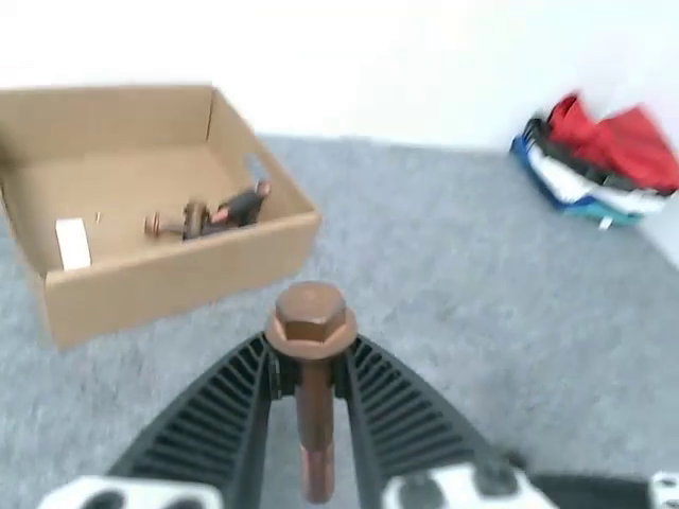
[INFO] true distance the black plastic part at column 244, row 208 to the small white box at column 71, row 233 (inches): 5
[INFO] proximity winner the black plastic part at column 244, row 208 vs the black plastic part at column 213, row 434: black plastic part at column 213, row 434
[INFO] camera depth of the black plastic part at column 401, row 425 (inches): 4
